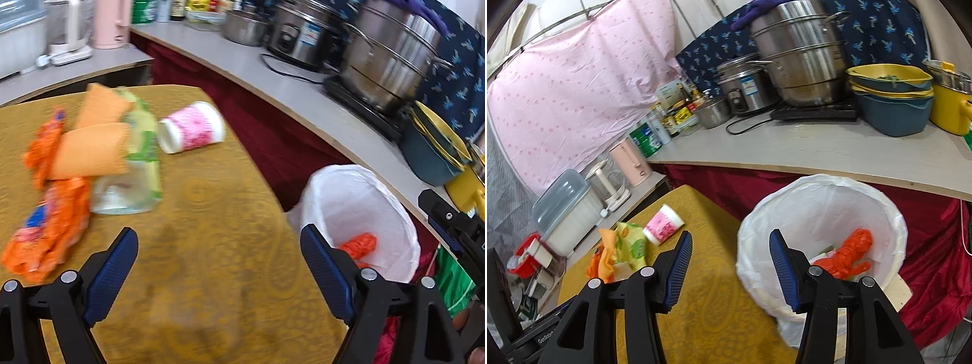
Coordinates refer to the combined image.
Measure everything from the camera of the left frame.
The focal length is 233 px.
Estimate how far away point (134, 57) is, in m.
0.68
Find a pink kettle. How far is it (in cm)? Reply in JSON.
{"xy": [110, 16], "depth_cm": 62.0}
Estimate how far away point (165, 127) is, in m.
0.33
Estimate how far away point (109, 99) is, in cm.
26.0
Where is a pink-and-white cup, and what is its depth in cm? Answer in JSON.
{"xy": [191, 127], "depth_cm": 33.8}
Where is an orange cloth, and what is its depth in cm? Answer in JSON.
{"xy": [91, 144], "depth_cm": 22.3}
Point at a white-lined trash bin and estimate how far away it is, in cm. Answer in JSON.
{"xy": [364, 190], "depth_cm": 40.8}
